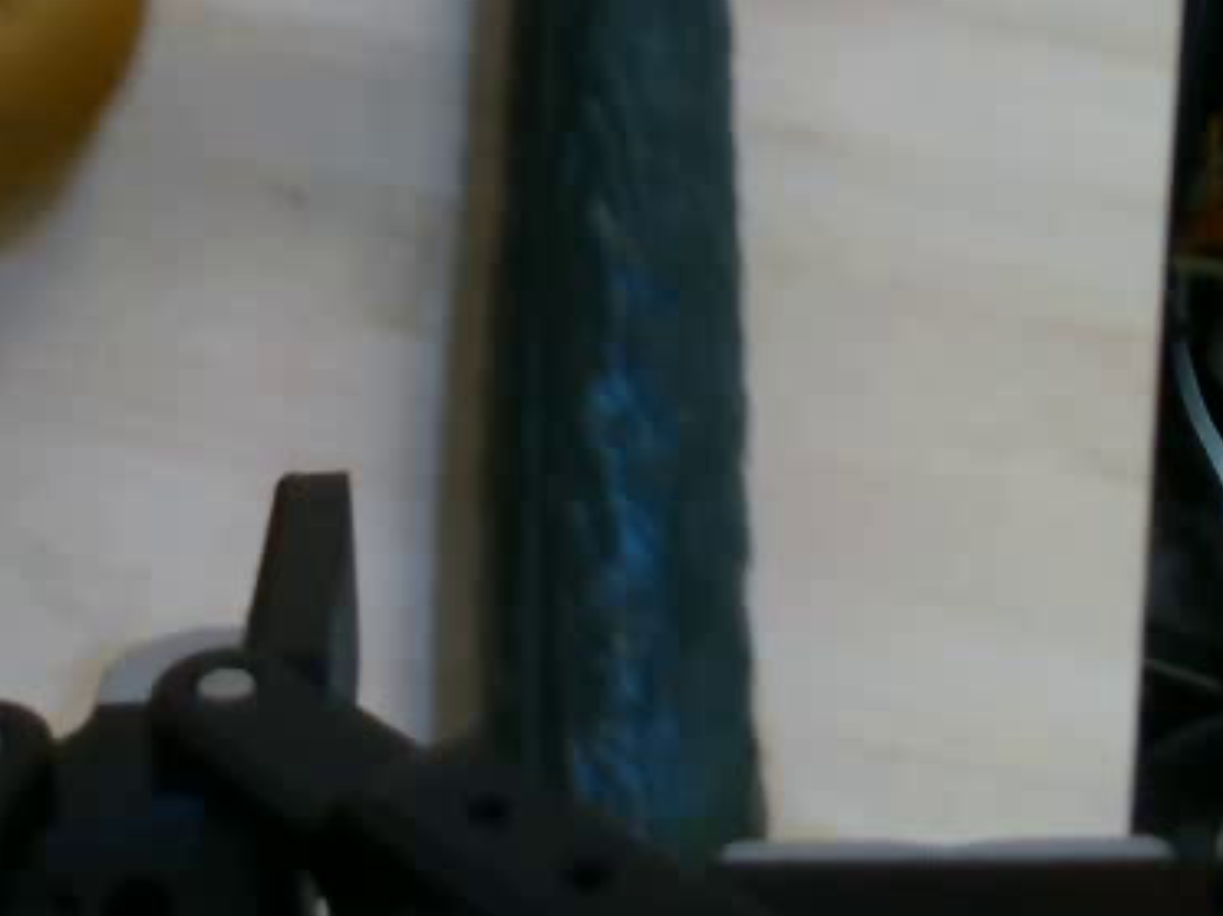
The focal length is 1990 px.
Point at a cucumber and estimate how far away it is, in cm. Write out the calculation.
Pixel: (618, 364)
Endpoints: (509, 126), (730, 124)
Size in pixels = √((730 − 509)² + (126 − 124)²) = 221 px
Actual size ≈ 3.3 cm
Distance = focal length × actual size ÷ size in pixels = 1990 × 3.3 ÷ 221 = 29.7 cm
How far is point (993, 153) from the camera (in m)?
0.331
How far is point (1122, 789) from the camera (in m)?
0.308
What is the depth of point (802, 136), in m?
0.327
